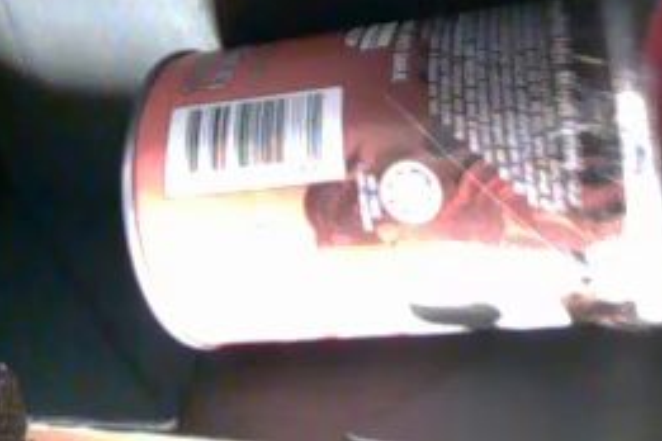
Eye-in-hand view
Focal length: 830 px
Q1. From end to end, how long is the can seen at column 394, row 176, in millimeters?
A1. Roughly 101 mm

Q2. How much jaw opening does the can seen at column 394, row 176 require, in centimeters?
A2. Roughly 6.2 cm

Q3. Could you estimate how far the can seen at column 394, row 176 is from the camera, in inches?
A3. Roughly 5.9 in

